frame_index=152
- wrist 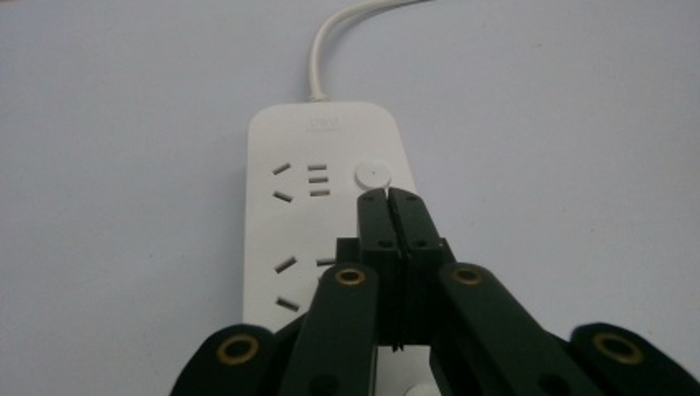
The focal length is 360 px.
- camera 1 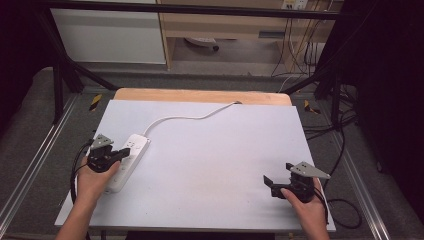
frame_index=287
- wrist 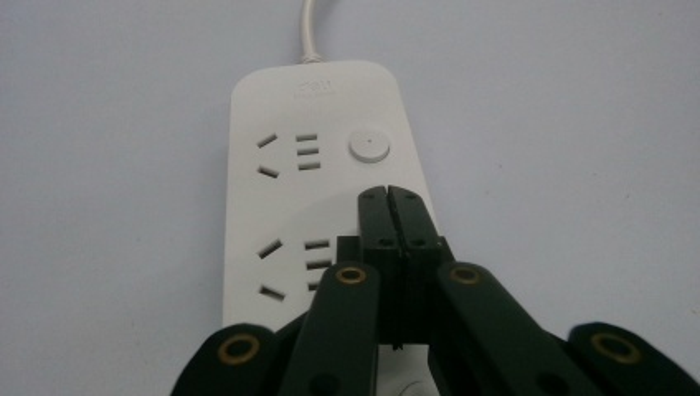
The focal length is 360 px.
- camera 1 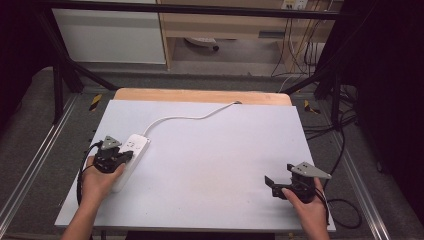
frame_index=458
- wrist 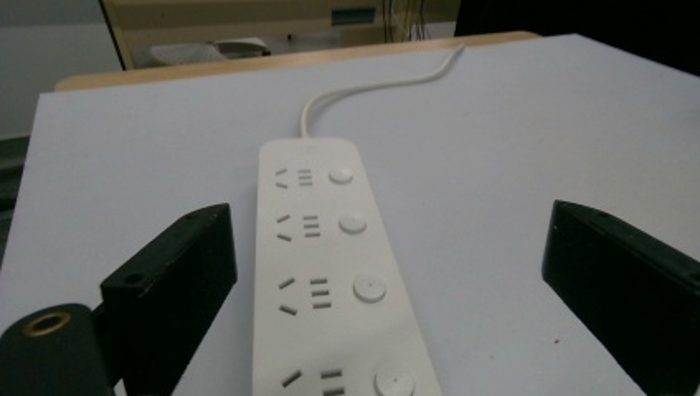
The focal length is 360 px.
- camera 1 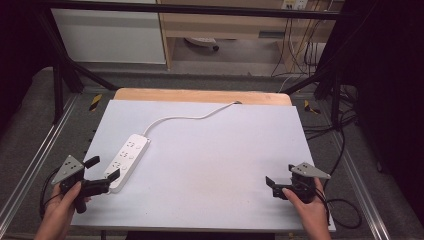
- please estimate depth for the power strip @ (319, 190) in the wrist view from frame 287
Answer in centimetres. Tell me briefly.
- The power strip @ (319, 190) in the wrist view from frame 287 sits about 12.0 centimetres away.
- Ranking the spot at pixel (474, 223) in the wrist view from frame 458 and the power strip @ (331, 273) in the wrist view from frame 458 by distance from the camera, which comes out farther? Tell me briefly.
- That's the spot at pixel (474, 223) in the wrist view from frame 458.
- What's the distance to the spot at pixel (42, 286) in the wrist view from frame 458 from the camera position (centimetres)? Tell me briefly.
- That's 18.3 centimetres.
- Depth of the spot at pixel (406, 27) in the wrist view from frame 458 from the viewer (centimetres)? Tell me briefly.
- Roughly 170.9 centimetres.
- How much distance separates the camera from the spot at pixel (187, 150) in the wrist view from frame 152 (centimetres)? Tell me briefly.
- About 18.5 centimetres from the camera.
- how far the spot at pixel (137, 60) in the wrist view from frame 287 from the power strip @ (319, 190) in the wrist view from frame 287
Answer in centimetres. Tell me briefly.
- Estimated: 15.0 centimetres.
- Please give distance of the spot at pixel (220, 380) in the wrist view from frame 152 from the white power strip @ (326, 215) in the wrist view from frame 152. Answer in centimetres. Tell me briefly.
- roughly 8.5 centimetres
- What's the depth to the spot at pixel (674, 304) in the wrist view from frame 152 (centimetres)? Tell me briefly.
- 15.8 centimetres from the camera.
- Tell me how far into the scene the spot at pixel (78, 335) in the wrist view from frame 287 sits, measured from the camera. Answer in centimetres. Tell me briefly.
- Approximately 12.5 centimetres.
